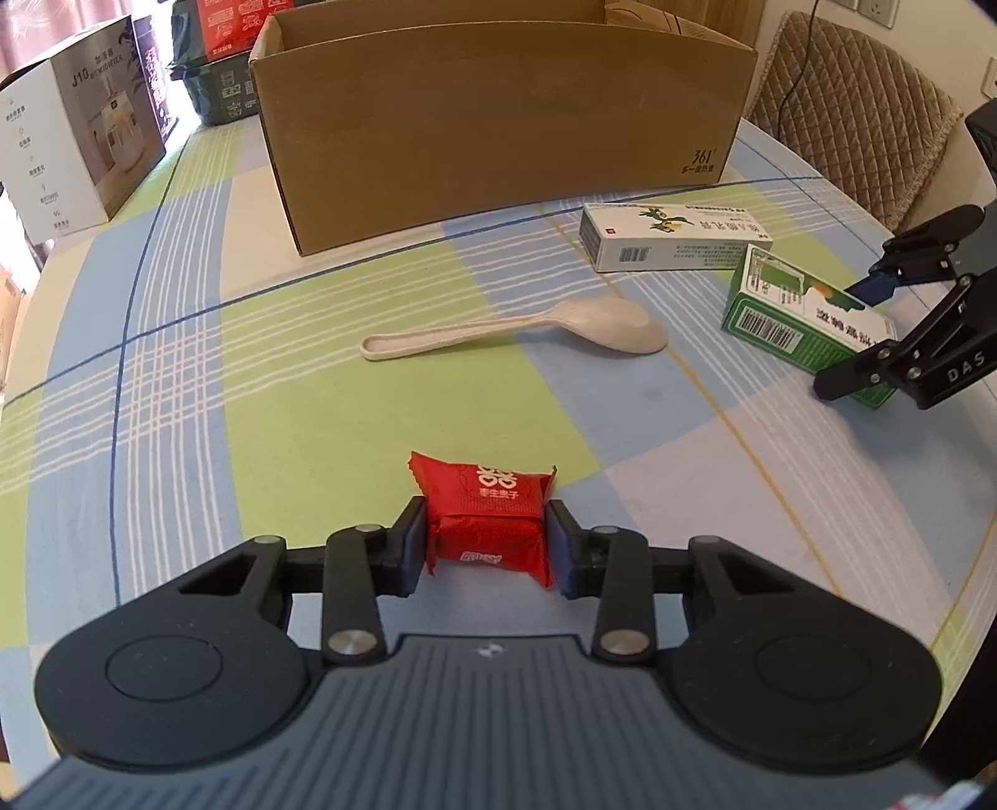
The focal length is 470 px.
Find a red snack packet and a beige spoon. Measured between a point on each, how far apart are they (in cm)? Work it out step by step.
Red snack packet: at (486, 518), depth ≈ 13.8 cm
Beige spoon: at (530, 324), depth ≈ 21.8 cm
Difference in the image plane ≈ 7.4 cm
Depth difference = 21.8 − 13.8 = 8.0 cm
Total distance = √(difference in the image plane² + depth difference²) = √(7.4² + 8.0²) = 10.9 cm
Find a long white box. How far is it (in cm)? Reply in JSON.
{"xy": [673, 240], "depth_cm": 24.6}
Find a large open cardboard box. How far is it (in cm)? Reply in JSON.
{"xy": [499, 113], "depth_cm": 22.7}
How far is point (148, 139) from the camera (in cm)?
32.7
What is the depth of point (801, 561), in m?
0.159
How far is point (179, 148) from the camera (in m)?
0.375
